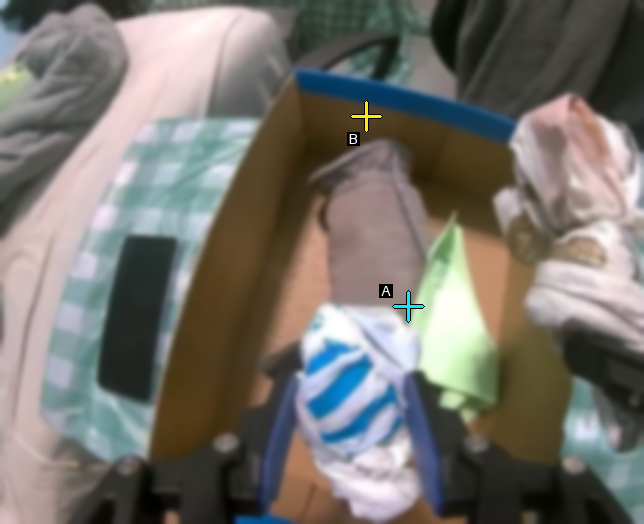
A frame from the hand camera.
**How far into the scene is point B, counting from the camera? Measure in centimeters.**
26.3 cm

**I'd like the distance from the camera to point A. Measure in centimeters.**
24.0 cm

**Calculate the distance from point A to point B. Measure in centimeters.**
15.9 cm

